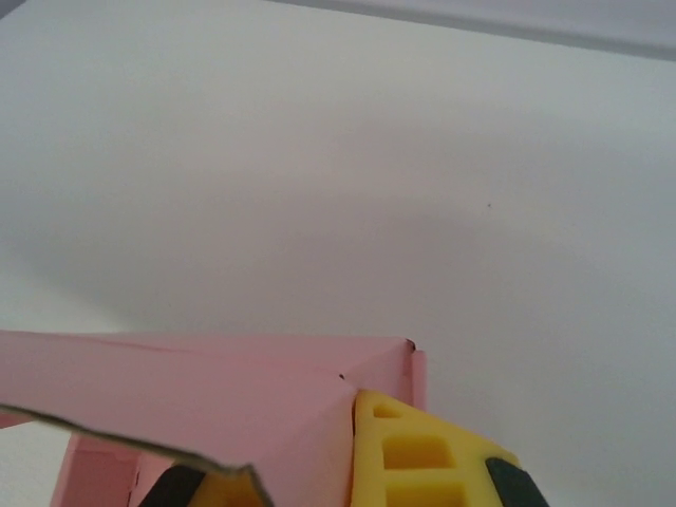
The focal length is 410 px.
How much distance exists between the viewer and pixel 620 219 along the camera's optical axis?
24.0 centimetres

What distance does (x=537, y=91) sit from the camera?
30.0 cm

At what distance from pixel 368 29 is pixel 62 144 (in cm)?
28.6

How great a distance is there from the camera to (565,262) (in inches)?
9.12

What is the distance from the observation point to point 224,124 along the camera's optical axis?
0.334m

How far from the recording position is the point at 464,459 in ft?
0.207

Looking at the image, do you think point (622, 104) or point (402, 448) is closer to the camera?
point (402, 448)

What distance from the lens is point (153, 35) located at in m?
0.419

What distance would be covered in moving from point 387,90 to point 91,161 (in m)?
0.247

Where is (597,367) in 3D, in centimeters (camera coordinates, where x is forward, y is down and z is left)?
(20.2, 5.6, -12.7)

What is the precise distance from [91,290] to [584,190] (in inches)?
12.70

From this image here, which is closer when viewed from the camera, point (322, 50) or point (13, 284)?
point (13, 284)

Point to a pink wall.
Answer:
(210,392)

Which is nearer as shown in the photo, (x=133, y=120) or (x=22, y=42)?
(x=133, y=120)

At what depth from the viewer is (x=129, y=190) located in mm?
312

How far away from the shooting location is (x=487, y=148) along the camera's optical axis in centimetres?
28.1

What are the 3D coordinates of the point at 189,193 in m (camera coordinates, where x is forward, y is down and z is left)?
(0.301, -0.043, 0.110)

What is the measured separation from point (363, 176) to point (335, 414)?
0.223 metres
